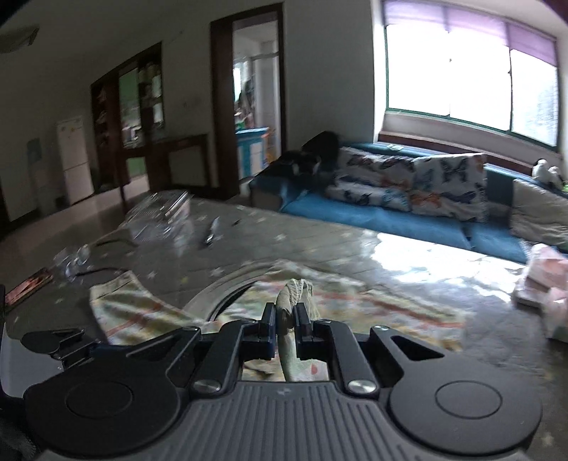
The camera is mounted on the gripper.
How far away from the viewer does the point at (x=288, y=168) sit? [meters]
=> 1.560 meters.
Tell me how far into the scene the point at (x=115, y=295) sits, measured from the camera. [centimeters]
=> It's about 38.9 centimeters away.
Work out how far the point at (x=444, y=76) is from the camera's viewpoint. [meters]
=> 1.869 meters or so.
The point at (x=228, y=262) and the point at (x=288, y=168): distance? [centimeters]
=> Roughly 118.5 centimeters.
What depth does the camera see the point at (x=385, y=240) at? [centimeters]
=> Depth: 55.8 centimeters.
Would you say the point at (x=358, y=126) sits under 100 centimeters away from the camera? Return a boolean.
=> false
